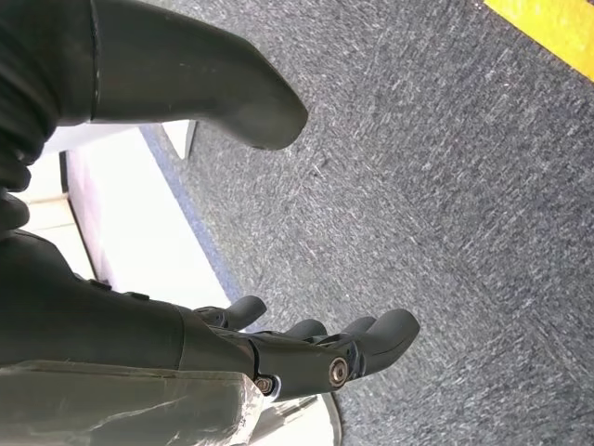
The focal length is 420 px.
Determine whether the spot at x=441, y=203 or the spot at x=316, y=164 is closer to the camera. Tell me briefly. The spot at x=441, y=203.
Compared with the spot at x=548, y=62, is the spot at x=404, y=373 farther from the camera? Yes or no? yes
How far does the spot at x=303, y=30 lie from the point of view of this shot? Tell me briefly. That's 110.4 cm.
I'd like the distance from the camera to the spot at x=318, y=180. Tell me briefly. Somewhere near 114.7 cm.
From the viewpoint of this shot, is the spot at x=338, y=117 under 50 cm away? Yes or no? no
